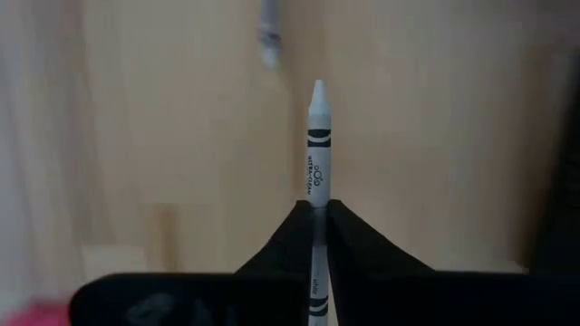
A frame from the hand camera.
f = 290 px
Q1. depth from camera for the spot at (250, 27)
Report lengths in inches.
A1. 6.3 inches

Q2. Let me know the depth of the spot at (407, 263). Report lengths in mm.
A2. 63 millimetres

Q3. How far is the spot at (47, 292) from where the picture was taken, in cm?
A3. 18.8 centimetres

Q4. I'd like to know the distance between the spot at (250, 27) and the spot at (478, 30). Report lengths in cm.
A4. 12.2 centimetres

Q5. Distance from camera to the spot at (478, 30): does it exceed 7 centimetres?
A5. yes

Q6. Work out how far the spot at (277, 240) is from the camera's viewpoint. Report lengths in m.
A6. 0.073 metres

